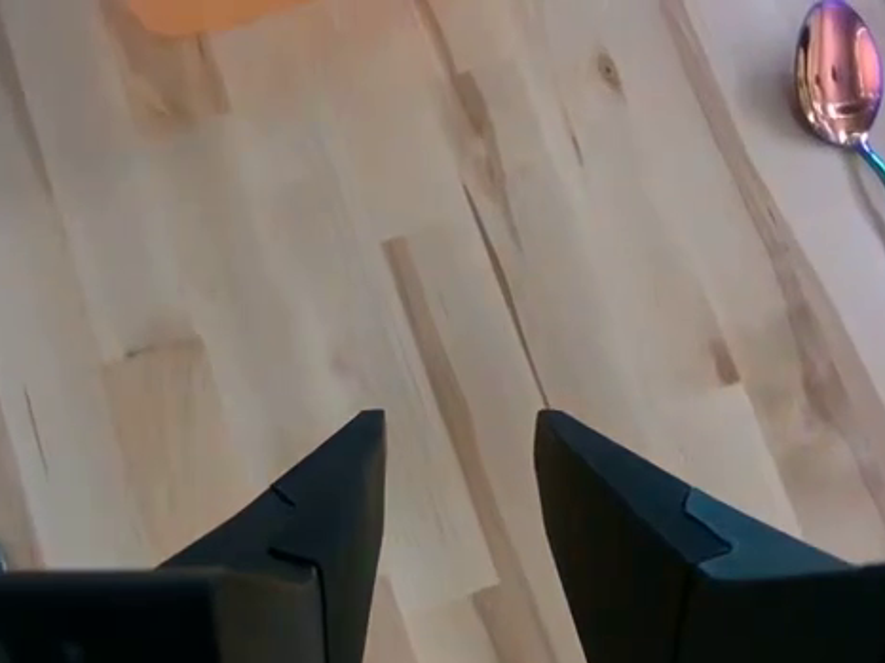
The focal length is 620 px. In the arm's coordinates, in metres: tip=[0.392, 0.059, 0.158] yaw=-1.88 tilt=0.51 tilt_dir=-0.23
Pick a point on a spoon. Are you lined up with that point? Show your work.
Spoon: pixel (840, 69)
Going straight down, the gripper lands at: (461, 441)
Gap right in the image ≈ 0.170 m
Gap up in the image ≈ 0.165 m
Image right, in the arm's axes = (cos(yaw), sin(yaw)) = (cos(-1.88), sin(-1.88)) = (-0.304, -0.953)
Image up, in the arm's axes = (-sin(yaw), cos(yaw)) = (0.953, -0.304)
Move = gap right × image right + gap up × image up = 0.170 × (-0.304, -0.953) + 0.165 × (0.953, -0.304) = (0.106, -0.212) m
New position = tip + move = (0.392, 0.059) + (0.106, -0.212) = (0.498, -0.153) m
Length of the move = √(0.106² + (-0.212)²) = 0.237 m
Lined up (within 0.02 m)? 0.237 ≥ 0.02, so no
